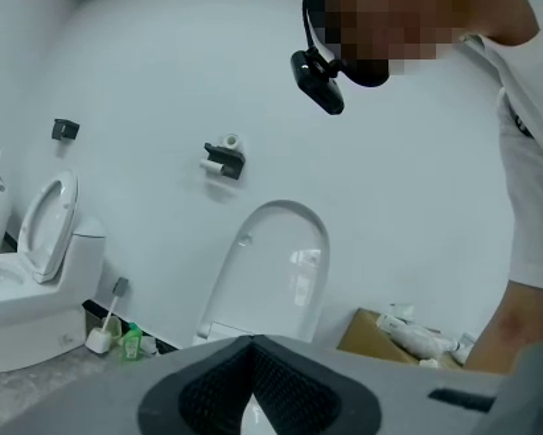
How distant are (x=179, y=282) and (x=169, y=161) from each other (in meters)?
0.598

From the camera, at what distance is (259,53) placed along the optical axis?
90.8cm

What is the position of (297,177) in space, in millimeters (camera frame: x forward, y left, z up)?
(886, -118, 176)

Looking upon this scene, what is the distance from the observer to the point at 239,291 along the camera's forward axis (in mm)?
645

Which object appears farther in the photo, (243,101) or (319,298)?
(243,101)

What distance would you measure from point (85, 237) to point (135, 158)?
0.502m

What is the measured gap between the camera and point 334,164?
0.887m

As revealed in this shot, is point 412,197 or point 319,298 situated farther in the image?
point 412,197

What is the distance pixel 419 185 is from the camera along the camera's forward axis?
0.887 m

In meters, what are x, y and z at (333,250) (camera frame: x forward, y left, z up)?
(0.874, -0.279, -0.144)

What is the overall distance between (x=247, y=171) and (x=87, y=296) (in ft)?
3.059

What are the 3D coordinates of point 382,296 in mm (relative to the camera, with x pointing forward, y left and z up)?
(865, -542, -368)

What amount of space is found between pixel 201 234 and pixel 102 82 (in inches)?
49.01

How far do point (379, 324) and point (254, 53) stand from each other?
1391 millimetres

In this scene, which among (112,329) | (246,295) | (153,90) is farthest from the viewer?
(153,90)

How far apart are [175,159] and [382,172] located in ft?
3.231

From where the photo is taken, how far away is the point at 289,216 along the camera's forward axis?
0.727 m

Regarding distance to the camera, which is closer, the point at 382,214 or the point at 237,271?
the point at 237,271

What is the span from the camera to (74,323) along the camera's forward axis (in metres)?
0.597

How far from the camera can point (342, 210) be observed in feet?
2.886

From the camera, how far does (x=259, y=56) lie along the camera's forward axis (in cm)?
90.7

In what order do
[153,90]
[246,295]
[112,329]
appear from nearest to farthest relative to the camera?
[246,295] < [112,329] < [153,90]

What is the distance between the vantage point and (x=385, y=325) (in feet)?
2.177
